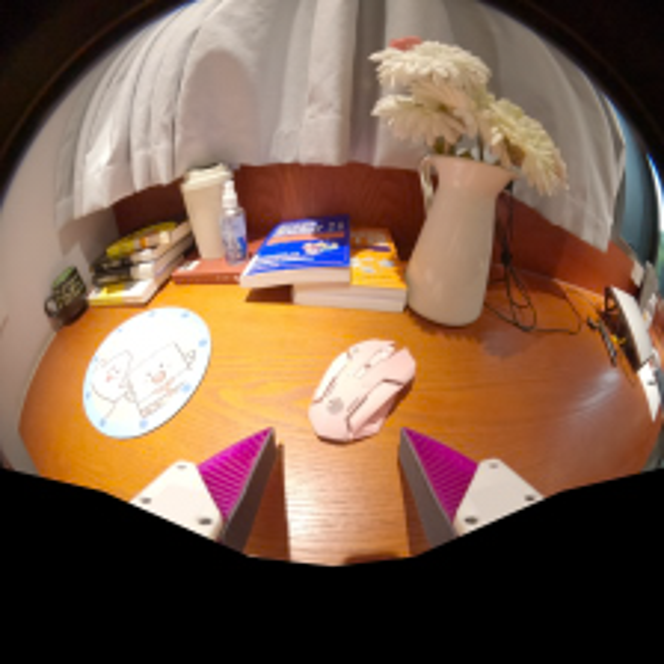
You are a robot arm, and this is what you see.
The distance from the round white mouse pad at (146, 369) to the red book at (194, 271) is 0.195m.
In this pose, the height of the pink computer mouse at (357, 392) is 0.038m.
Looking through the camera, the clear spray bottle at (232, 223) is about 0.342m away.
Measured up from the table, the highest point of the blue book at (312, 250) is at 0.061m.
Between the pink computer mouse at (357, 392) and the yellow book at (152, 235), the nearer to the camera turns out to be the pink computer mouse.
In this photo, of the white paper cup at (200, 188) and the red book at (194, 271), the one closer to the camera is the white paper cup.
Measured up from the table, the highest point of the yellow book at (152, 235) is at 0.096m.
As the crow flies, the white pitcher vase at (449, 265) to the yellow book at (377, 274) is 0.099m.
